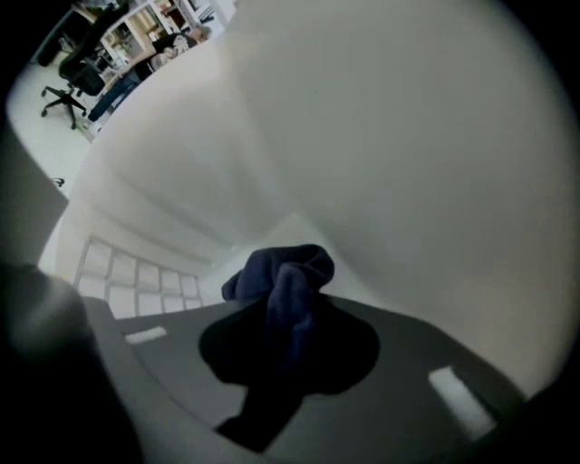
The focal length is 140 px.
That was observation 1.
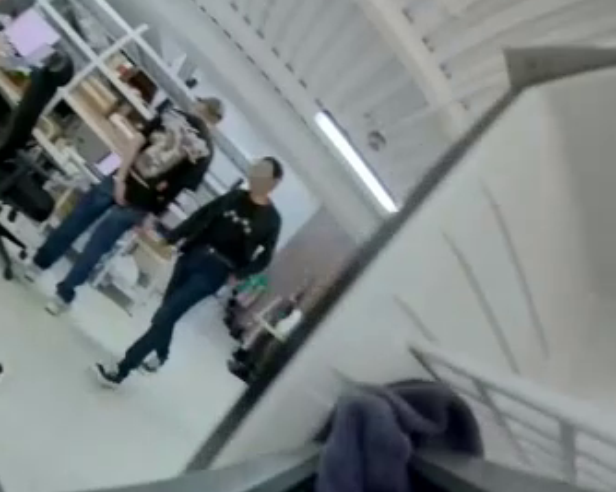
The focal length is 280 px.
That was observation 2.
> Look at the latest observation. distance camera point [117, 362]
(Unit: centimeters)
The depth is 168.5 cm.
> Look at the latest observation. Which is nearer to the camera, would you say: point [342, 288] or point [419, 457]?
Point [419, 457], I think.
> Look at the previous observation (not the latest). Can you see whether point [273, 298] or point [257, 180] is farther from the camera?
It's point [257, 180].
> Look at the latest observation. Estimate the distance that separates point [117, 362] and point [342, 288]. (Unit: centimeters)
Best guess: 219.7 cm.
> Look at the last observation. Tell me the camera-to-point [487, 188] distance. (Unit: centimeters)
It's 12.1 cm away.
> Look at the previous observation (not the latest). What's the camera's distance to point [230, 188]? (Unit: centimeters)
About 12.2 cm from the camera.
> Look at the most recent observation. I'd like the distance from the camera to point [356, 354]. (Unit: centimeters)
That's 9.8 cm.
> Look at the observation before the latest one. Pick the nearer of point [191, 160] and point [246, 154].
That would be point [191, 160].
